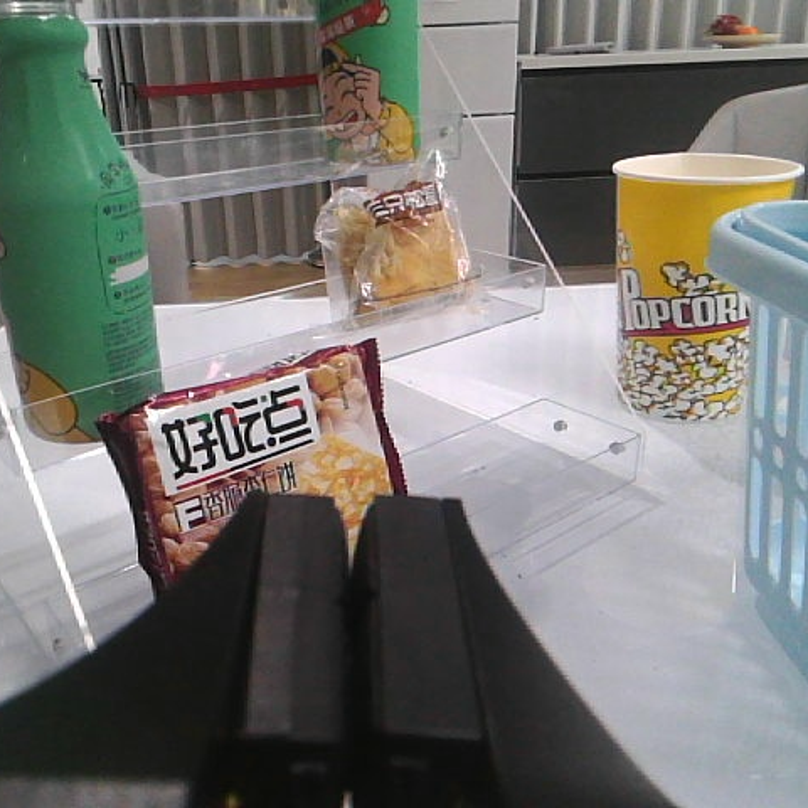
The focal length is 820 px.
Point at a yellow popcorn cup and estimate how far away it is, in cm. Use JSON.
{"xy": [684, 320], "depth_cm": 57.0}
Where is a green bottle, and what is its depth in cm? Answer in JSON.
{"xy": [59, 197], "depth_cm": 33.9}
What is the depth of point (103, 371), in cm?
36.8
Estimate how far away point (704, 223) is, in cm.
53.9
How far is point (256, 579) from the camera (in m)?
0.093
